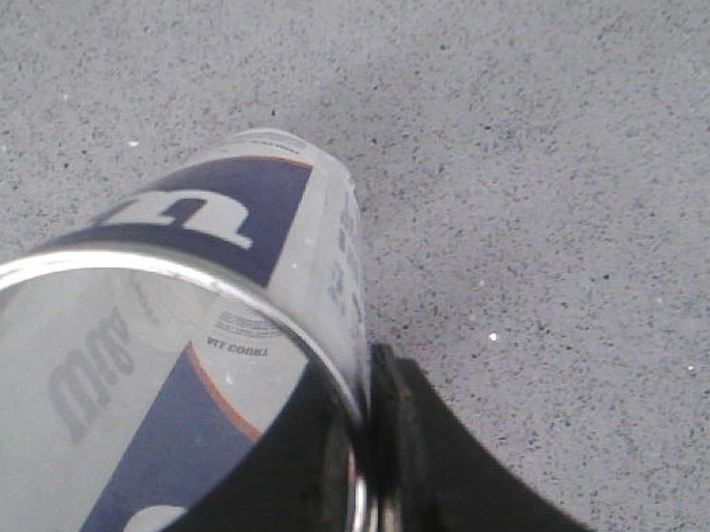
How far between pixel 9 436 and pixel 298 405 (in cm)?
7.3

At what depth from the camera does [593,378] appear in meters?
0.334

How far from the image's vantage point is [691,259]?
35.3cm

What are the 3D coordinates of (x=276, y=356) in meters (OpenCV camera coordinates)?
(-0.021, 0.024, 0.187)

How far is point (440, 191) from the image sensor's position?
1.137ft

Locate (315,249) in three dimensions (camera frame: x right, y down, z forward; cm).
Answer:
(-0.8, -0.3, 13.8)

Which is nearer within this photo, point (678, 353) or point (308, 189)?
point (308, 189)

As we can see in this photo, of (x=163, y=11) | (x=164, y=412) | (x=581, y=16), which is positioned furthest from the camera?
(x=581, y=16)

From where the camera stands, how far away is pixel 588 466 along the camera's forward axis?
1.068 feet

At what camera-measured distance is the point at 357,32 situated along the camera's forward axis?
0.360m

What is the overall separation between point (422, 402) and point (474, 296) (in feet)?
0.783

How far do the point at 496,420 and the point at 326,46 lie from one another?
0.677ft

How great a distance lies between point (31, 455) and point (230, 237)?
0.222 ft

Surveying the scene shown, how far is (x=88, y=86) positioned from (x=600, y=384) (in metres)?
0.289

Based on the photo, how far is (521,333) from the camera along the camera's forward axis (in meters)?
0.335

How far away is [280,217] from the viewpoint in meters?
0.139

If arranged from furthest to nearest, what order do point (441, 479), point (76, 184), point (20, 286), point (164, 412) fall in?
point (76, 184) → point (164, 412) → point (20, 286) → point (441, 479)

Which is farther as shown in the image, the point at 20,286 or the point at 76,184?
the point at 76,184

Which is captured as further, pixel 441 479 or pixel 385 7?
pixel 385 7

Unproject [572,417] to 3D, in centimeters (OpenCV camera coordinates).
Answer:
(10.3, 7.2, 32.9)

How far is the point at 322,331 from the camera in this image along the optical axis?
11.1 cm

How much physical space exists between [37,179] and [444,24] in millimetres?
221

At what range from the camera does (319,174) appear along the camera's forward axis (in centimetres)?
19.8
